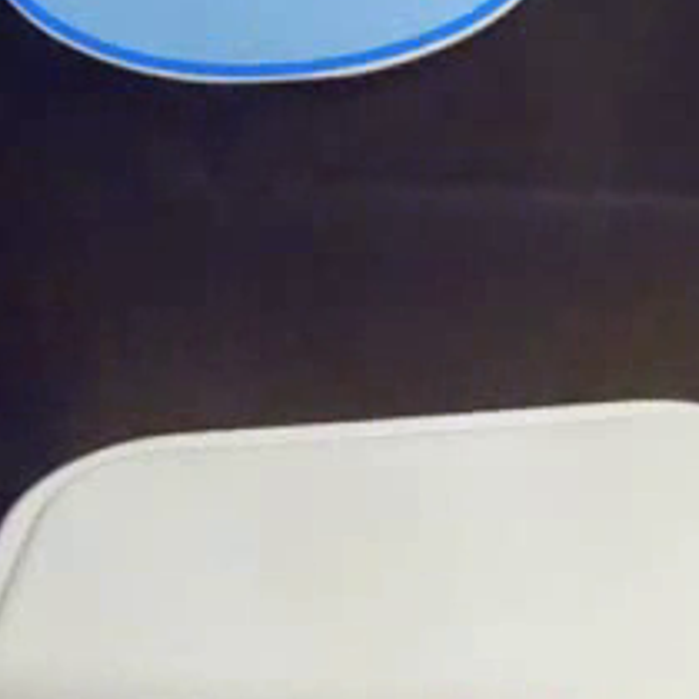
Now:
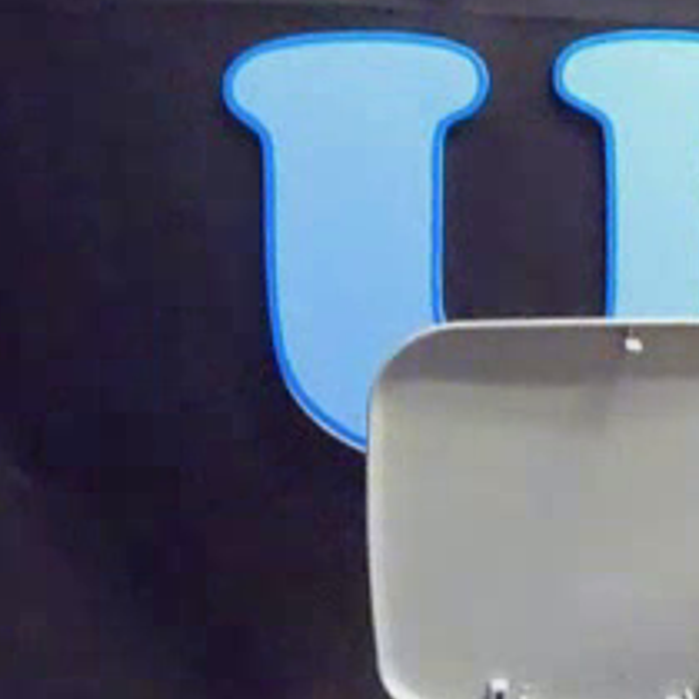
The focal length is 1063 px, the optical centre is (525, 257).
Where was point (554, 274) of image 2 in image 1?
out of view
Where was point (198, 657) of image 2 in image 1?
out of view
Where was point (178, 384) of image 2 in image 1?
out of view
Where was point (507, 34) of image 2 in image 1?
out of view
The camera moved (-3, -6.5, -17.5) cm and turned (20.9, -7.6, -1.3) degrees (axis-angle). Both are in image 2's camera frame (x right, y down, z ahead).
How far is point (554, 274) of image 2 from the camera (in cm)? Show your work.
In image 1: out of view, so can't triangulate
Depth ≈ 65.9 cm
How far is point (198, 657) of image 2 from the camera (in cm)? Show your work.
In image 1: out of view, so can't triangulate
Depth ≈ 72.5 cm
